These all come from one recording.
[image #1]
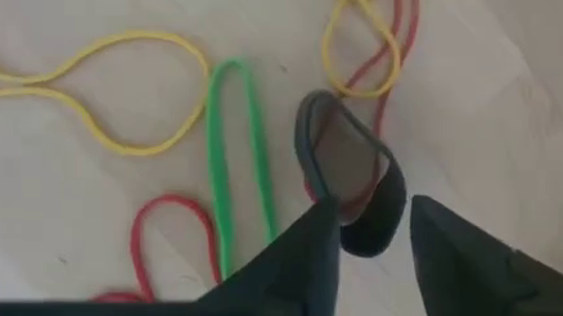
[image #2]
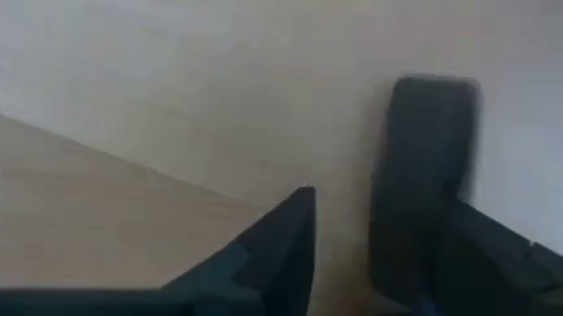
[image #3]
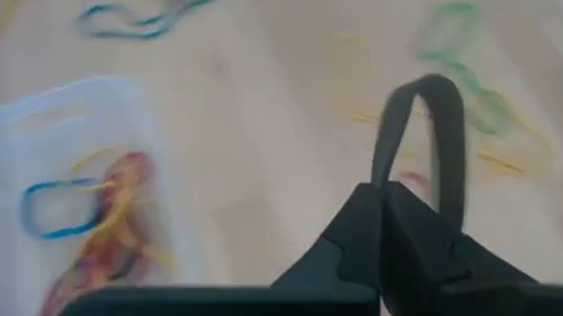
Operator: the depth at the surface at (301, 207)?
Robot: 31.8cm.
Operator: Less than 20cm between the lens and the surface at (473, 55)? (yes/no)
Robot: No.
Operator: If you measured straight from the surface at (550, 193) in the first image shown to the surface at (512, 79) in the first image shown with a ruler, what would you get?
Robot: 4.5cm.
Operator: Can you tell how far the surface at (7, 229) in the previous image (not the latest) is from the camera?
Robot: 10.1cm.
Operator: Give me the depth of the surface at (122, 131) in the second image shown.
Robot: 10.3cm.
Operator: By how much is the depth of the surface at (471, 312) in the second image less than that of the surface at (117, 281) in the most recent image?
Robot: 22.4cm.
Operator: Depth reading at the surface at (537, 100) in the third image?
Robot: 33.4cm.
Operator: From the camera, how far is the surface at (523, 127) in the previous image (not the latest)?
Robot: 11.5cm.
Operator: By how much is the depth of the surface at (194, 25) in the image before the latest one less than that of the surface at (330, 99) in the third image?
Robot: 25.0cm.
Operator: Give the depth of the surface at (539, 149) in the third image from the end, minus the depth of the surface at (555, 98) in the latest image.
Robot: -19.4cm.
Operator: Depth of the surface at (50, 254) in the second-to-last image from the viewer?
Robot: 10.3cm.
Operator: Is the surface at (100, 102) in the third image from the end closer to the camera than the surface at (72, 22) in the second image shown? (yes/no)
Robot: No.
